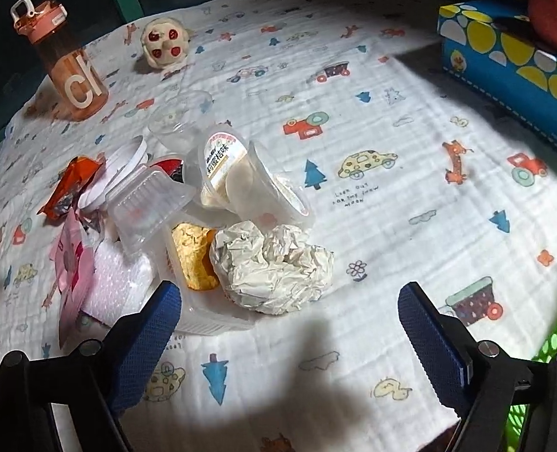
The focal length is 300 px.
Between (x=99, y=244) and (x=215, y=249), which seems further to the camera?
(x=99, y=244)

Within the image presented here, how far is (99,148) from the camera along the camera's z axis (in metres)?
0.340

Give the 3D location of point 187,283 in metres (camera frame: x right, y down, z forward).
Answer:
(-0.058, 0.038, 0.187)

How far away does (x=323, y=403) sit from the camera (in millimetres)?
146

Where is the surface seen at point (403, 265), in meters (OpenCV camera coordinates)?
(0.079, 0.026, 0.180)

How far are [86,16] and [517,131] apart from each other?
77.8cm

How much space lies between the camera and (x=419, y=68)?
0.294 meters

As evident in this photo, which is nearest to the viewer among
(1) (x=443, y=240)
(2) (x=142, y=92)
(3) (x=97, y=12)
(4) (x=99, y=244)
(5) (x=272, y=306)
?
(5) (x=272, y=306)

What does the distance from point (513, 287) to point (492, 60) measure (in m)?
0.208

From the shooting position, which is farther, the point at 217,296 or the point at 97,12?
the point at 97,12

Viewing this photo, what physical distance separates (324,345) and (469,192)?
0.499 ft

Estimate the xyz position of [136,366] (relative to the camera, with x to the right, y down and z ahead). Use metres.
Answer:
(-0.041, 0.042, 0.075)

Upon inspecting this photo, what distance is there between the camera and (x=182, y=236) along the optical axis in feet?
0.643

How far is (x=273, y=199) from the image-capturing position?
0.572 ft

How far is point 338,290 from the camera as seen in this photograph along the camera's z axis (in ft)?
0.601

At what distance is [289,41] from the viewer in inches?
15.28

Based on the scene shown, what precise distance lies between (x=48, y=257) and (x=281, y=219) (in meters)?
0.261

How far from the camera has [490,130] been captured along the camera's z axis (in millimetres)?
223

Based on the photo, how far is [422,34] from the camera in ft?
1.123

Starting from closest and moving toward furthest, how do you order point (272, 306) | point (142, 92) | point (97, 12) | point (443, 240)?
point (272, 306)
point (443, 240)
point (142, 92)
point (97, 12)

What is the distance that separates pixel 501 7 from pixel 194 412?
1.544ft

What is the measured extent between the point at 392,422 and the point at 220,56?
479 millimetres

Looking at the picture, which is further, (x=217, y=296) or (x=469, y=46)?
(x=469, y=46)
